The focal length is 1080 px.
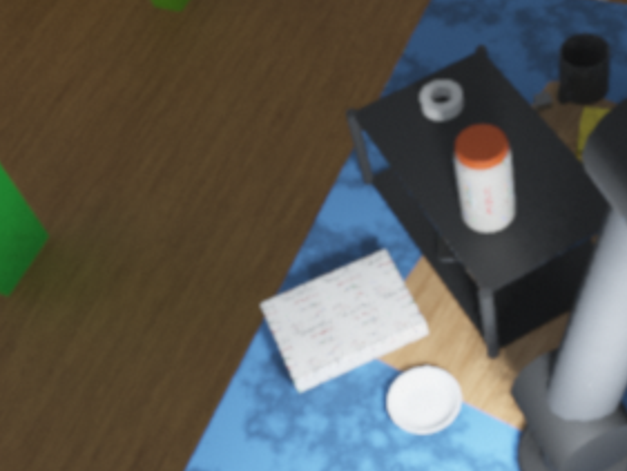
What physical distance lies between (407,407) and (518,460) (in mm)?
174

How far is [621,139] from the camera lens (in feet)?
2.92

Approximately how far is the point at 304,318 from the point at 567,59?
1.934 ft

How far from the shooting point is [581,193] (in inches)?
53.46

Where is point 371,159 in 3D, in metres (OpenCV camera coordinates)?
(0.089, -0.117, 1.661)

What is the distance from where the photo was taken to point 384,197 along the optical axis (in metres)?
1.60

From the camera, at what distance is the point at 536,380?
1.18 m

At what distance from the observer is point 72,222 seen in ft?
9.10

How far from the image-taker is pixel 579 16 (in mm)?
1756

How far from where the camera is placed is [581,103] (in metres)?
1.64

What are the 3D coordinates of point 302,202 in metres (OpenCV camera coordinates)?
(-0.026, -0.082, 2.668)

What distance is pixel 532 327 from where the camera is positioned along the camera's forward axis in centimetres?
142.3

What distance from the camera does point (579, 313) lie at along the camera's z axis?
1042 millimetres

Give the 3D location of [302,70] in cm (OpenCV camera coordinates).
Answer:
(-2.8, -44.3, 293.7)
